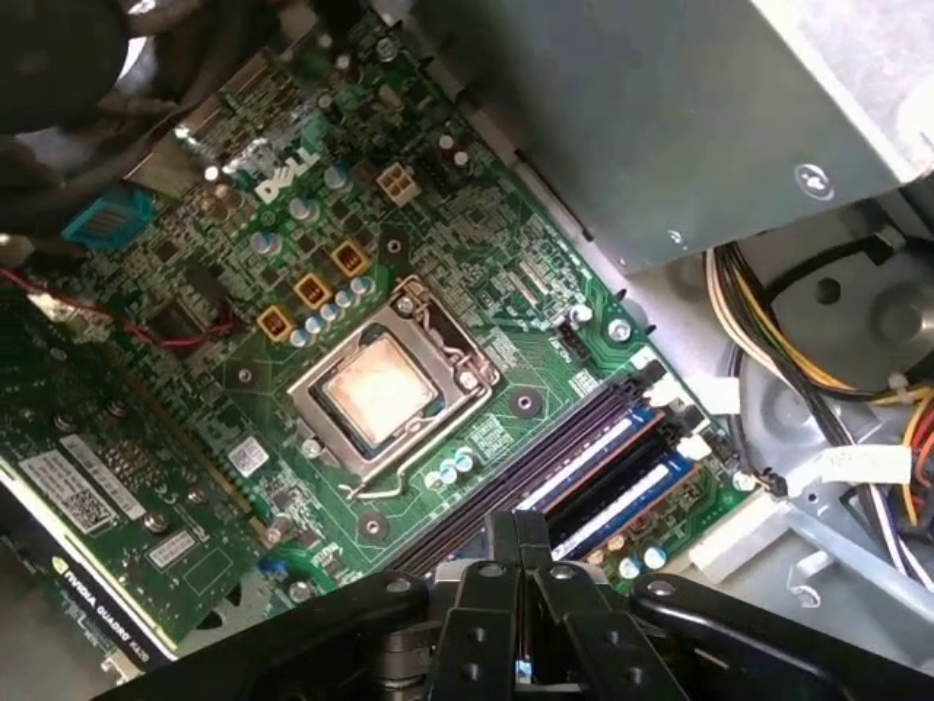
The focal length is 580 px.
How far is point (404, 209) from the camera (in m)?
0.211
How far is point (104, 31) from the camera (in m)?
0.123
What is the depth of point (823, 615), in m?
0.231
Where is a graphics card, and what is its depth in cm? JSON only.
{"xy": [102, 498], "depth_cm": 16.4}
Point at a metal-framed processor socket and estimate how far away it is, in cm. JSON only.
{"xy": [383, 399], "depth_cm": 21.1}
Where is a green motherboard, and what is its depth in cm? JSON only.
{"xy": [482, 285], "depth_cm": 21.2}
